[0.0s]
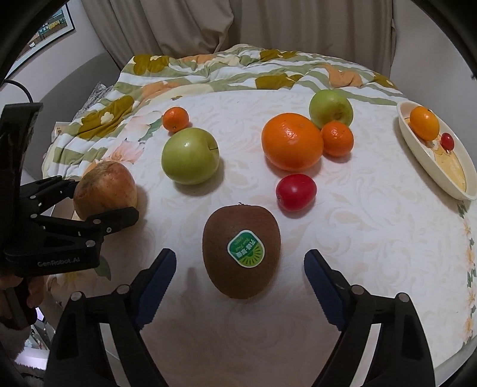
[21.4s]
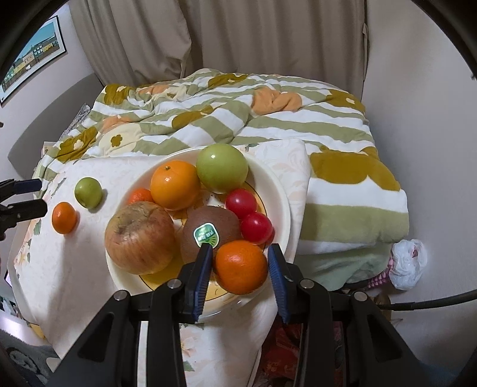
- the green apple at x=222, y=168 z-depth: 172 millimetres.
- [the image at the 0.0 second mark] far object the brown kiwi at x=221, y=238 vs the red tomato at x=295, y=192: The red tomato.
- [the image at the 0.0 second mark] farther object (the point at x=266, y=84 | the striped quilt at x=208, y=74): The striped quilt at x=208, y=74.
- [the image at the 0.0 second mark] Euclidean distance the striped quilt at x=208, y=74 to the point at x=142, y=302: 915 millimetres.
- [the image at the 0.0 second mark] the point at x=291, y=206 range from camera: 136 millimetres.
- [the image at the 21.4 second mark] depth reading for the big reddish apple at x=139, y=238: 124 millimetres.
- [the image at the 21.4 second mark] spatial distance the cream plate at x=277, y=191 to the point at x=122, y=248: 146 millimetres.
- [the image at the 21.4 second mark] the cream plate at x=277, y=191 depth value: 171 millimetres.
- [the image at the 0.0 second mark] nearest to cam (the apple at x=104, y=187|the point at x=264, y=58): The apple at x=104, y=187.
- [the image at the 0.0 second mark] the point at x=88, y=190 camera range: 118 millimetres.
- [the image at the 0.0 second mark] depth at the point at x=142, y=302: 63 millimetres.
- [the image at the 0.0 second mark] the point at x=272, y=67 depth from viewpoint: 669 millimetres.
